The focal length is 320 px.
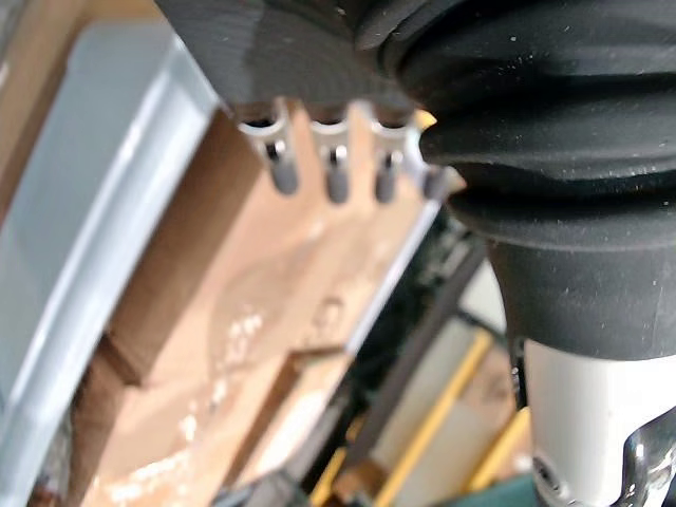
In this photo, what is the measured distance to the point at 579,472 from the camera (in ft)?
0.25

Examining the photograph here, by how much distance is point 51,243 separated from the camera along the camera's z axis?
0.624ft

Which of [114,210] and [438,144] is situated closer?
[438,144]

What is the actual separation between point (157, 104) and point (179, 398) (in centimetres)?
21.4

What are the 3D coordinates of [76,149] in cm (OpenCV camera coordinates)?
(-16.2, -6.9, 19.1)

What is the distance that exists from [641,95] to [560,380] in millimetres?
56

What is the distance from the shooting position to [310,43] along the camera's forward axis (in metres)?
0.08

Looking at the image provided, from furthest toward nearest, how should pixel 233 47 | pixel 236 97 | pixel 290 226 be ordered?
pixel 290 226
pixel 236 97
pixel 233 47

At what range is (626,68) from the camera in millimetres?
45

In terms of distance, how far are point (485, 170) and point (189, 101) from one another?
0.509ft

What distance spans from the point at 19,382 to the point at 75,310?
0.06m

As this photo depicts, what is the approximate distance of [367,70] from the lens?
8.5 cm

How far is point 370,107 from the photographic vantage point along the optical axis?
11.0 centimetres

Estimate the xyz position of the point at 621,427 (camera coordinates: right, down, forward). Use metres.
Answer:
(0.057, 0.034, 0.067)

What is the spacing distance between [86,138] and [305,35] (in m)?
0.18

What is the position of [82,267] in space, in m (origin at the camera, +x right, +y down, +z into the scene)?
(-0.142, 0.002, 0.173)

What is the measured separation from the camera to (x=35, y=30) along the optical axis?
0.816 feet

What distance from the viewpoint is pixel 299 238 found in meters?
0.26

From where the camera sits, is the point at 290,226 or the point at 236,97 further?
the point at 290,226

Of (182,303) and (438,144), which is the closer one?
(438,144)

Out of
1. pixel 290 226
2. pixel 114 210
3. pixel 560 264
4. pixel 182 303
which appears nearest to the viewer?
pixel 560 264

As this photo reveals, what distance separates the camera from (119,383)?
219mm
